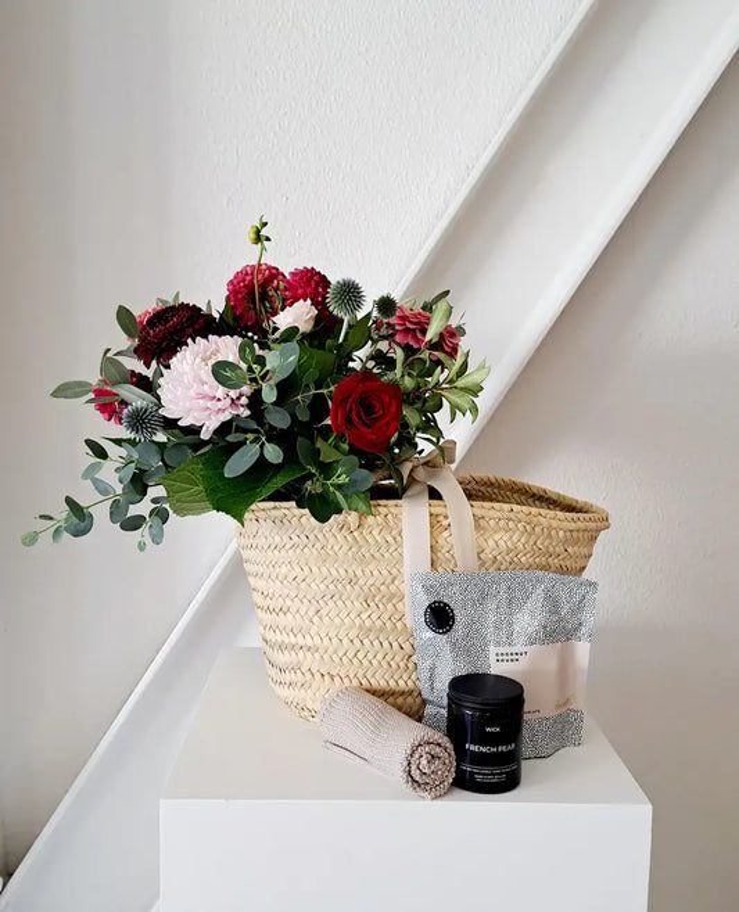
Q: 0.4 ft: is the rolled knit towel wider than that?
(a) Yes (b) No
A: (b)
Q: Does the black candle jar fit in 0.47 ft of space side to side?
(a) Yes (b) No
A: (a)
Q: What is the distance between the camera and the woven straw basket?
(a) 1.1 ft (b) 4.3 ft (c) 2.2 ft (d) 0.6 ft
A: (b)
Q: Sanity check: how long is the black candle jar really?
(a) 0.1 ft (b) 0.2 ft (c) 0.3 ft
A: (c)
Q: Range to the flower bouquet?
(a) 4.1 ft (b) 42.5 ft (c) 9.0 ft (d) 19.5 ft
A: (a)
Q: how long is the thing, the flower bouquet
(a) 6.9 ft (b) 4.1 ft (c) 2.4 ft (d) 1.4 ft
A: (d)
